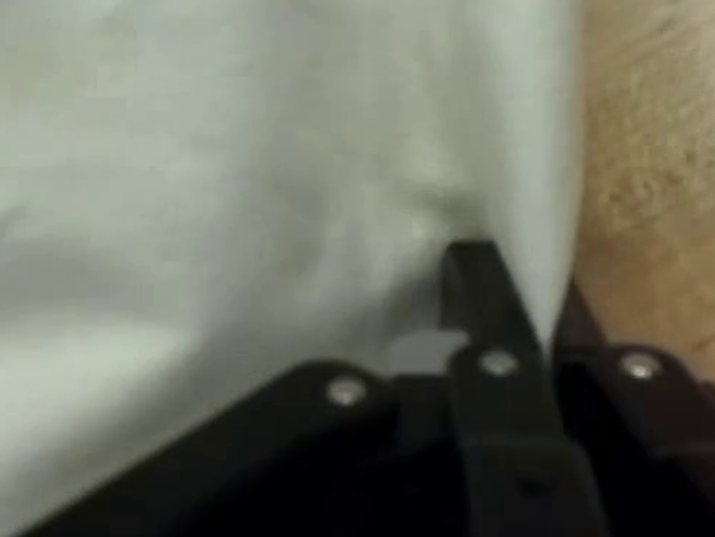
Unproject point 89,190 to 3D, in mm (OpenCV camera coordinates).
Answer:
(-44, -13, 174)

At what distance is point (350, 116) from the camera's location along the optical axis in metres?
0.169

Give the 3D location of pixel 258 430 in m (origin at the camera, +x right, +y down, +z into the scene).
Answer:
(-0.010, 0.017, 0.111)

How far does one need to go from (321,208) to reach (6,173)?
0.055m

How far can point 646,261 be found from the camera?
0.581 feet

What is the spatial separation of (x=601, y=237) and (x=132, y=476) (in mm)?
101

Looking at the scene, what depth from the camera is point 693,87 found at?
0.178 m

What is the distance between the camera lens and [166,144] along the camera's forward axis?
0.172m

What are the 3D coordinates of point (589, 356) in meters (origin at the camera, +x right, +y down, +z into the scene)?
(0.029, 0.011, 0.134)

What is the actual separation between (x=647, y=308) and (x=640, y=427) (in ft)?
0.201

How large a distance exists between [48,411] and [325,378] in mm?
69

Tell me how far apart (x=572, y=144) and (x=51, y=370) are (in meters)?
0.090

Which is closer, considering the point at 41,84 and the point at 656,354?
the point at 656,354

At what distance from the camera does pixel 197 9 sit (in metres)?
0.170

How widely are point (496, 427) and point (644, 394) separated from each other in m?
0.023

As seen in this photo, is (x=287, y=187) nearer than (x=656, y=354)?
No

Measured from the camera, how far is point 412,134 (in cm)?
16.7

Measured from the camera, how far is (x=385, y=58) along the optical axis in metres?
0.167

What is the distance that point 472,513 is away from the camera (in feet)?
0.308

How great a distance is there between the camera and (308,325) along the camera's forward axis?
6.71 inches
